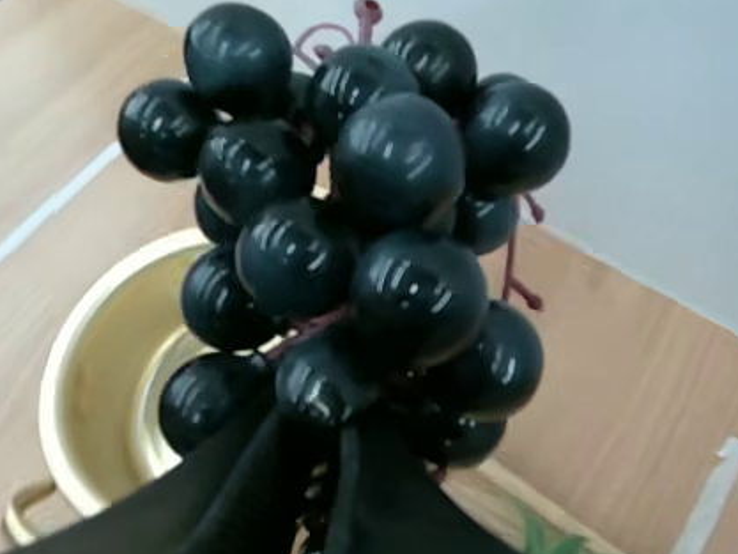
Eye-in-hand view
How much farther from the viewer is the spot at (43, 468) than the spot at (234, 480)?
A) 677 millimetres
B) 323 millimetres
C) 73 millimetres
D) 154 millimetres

B

